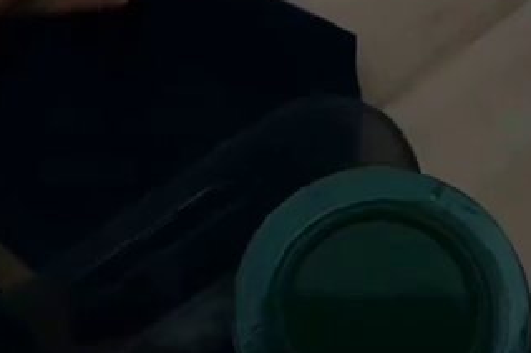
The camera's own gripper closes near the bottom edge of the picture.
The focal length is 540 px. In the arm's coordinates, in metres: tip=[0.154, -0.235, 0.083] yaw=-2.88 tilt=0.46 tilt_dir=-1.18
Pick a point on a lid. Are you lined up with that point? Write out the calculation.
Lid: at (380, 304)
Where the gripper would land: (363, 345)
Gap right in the picture ≈ 0.002 m
Gap up in the picture ≈ 0.008 m
Picture right, in the arm's axes = (cos(yaw), sin(yaw)) = (cos(-2.88), sin(-2.88)) = (-0.966, -0.259)
Picture up, in the arm's axes = (-sin(yaw), cos(yaw)) = (0.259, -0.966)
Move = gap right × picture right + gap up × picture up = 0.002 × (-0.966, -0.259) + 0.008 × (0.259, -0.966) = (0.000, -0.008) m
Target = tip + move = (0.154, -0.235) + (0.000, -0.008) = (0.154, -0.243) m
Length of the move = √(0.000² + (-0.008)²) = 0.008 m
Lined up (within 0.02 m)? 0.008 < 0.02, so yes
